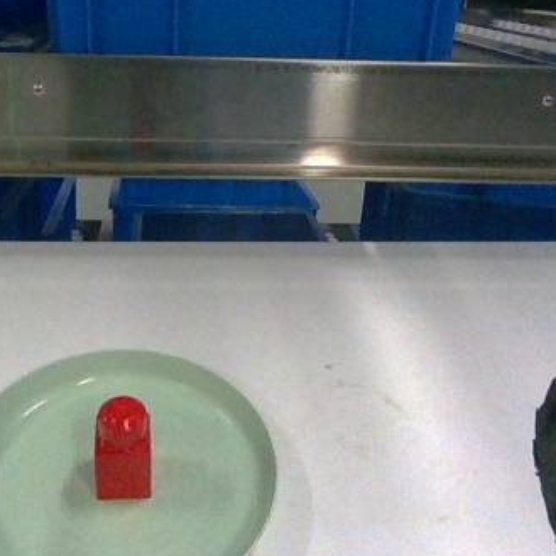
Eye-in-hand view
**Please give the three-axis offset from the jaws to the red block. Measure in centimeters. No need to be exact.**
5 centimeters left, 21 centimeters down, 18 centimeters forward

